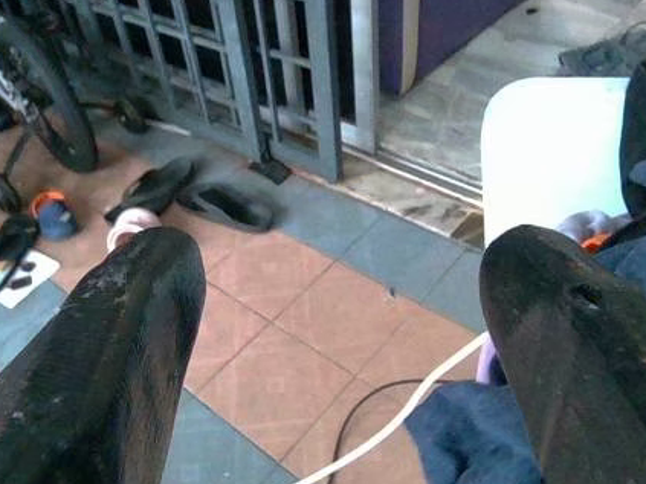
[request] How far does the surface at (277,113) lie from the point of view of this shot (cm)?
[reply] 127.9 cm
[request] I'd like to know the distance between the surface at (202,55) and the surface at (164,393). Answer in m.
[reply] 1.311 m
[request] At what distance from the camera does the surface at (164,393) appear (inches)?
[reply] 3.1 in
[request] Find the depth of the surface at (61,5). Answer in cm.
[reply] 148.2 cm
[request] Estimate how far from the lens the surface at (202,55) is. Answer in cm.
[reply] 129.9 cm
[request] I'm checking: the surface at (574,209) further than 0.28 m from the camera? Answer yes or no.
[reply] Yes
